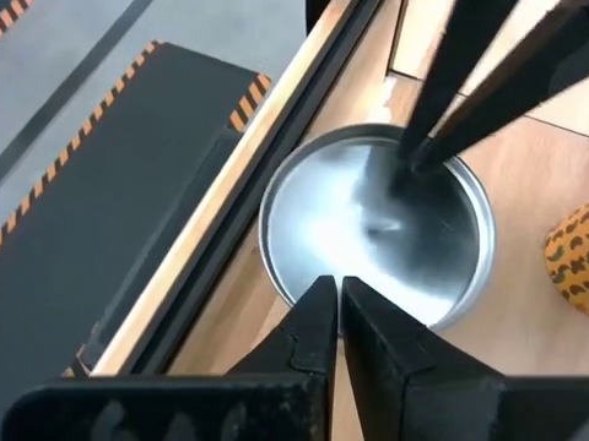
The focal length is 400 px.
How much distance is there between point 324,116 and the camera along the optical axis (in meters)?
0.28

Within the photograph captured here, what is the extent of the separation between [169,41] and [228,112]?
15.98 inches

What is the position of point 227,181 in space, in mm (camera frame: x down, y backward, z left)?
(-25, -261, 43)

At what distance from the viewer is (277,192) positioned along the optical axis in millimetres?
123

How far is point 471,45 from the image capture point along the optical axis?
9.2 cm

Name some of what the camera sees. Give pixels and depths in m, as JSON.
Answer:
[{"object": "silver-topped can", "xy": [379, 227], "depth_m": 0.120}]

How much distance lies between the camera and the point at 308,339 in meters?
0.07

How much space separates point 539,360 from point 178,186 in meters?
1.13

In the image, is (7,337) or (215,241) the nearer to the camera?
(215,241)

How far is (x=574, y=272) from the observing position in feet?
0.61

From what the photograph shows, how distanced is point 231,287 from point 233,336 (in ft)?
0.10

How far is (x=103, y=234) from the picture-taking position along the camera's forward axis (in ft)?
3.82

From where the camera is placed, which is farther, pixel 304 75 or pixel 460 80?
pixel 304 75

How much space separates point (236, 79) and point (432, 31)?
112.1 centimetres

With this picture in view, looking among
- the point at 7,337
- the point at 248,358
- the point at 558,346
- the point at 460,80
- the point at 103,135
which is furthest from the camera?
the point at 103,135

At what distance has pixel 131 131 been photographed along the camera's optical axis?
129.4 cm

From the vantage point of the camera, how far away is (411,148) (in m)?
0.11

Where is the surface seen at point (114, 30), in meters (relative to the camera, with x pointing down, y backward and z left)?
(-0.708, -1.484, 0.667)
